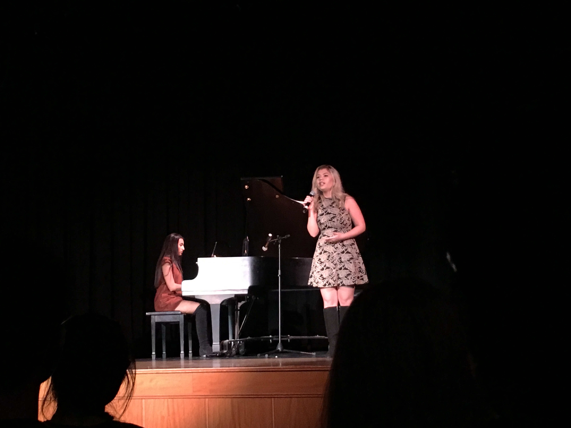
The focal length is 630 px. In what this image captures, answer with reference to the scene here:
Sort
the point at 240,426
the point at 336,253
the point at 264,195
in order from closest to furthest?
1. the point at 240,426
2. the point at 336,253
3. the point at 264,195

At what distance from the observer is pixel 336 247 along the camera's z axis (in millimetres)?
4574

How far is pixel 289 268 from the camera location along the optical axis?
5562mm

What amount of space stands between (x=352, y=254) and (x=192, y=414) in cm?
192

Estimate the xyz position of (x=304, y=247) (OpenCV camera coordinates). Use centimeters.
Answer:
(17, 31, 583)

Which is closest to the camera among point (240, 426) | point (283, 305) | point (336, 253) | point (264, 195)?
point (240, 426)

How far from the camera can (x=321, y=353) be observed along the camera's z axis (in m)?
5.40

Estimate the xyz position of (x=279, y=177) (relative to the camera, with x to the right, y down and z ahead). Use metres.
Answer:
(-0.05, -0.32, 5.44)

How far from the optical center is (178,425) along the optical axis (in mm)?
3025

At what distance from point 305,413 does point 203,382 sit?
0.53 metres

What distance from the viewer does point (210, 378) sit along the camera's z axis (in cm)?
311

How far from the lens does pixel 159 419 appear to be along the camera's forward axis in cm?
305

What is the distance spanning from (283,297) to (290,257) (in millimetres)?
908

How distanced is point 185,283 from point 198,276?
0.13 meters

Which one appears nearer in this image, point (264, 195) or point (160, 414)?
point (160, 414)

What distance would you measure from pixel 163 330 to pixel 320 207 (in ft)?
6.97

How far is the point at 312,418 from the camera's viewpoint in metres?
2.92

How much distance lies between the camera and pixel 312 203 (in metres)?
4.77

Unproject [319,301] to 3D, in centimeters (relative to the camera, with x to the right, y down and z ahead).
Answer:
(35, 90, 651)

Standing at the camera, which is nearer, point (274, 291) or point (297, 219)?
point (297, 219)

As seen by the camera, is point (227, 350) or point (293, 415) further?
point (227, 350)

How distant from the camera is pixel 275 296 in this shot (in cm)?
673

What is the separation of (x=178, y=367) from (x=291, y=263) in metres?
2.40
